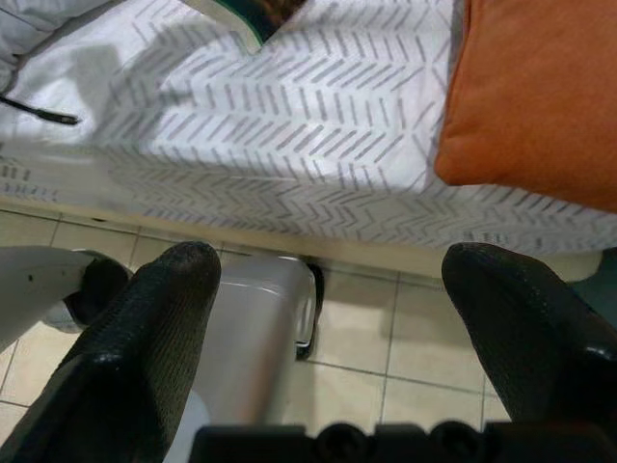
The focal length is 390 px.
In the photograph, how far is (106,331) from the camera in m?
0.062

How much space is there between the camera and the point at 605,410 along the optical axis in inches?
2.31

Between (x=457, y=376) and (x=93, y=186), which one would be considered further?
(x=457, y=376)

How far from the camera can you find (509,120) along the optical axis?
0.275m

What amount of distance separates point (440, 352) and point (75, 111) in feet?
2.325

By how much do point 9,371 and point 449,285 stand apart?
97.7cm

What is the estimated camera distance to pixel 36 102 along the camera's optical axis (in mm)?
414

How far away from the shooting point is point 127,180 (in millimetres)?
475

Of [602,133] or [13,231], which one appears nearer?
[602,133]

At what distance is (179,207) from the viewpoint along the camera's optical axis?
53.2 cm

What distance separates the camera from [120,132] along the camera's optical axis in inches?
16.08

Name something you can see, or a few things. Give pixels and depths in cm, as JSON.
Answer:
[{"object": "tiled floor", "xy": [366, 346], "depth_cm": 76.0}]

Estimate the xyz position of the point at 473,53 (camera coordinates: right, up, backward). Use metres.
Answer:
(0.130, 0.138, -0.303)

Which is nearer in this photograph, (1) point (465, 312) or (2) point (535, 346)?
(2) point (535, 346)

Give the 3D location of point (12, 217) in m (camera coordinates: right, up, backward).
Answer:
(-0.658, 0.026, -0.861)

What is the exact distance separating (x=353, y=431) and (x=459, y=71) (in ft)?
1.029

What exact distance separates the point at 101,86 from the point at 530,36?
15.85 inches

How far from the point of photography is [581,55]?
10.66 inches
